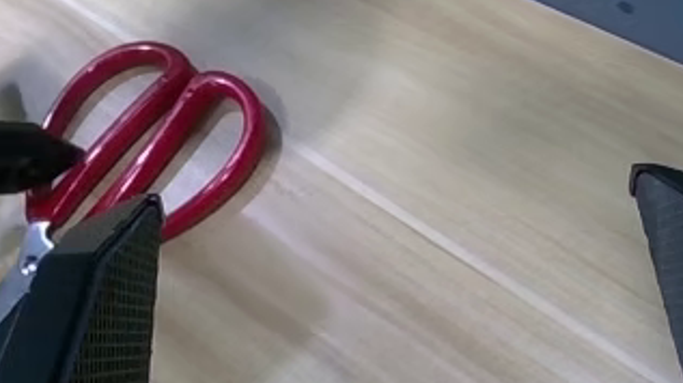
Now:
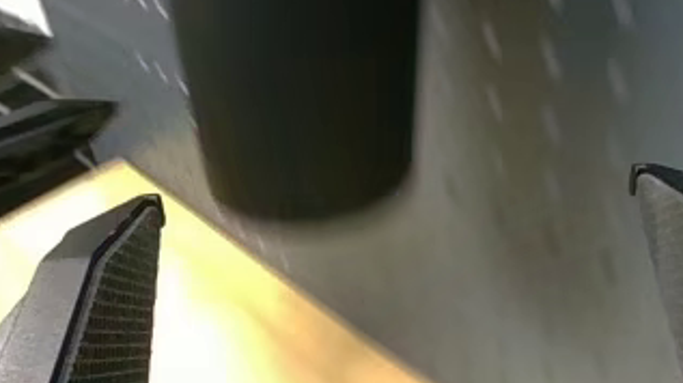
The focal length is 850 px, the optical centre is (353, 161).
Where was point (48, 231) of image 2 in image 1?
out of view
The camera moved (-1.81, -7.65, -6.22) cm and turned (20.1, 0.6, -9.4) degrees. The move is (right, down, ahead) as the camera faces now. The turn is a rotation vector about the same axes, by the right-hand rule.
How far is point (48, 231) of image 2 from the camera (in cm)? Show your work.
In image 1: out of view, so can't triangulate
Depth by eye ≈ 57.2 cm
